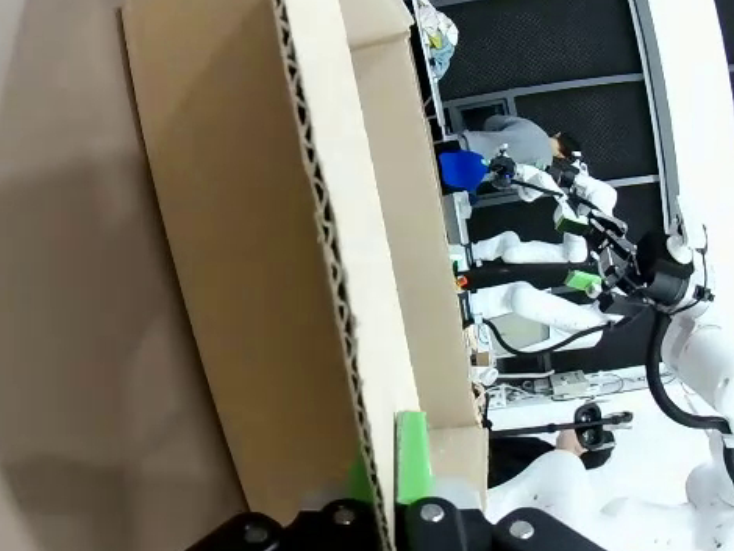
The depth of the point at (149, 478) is twenty centimetres.
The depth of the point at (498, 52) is four hundred thirty-nine centimetres.
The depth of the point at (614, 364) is four hundred ninety-seven centimetres.
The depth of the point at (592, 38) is four hundred thirteen centimetres.
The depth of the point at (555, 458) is ninety-six centimetres.
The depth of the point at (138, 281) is twenty-two centimetres.
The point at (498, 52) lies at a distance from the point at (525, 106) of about fifty-one centimetres.
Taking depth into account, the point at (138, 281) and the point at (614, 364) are five hundred forty centimetres apart.
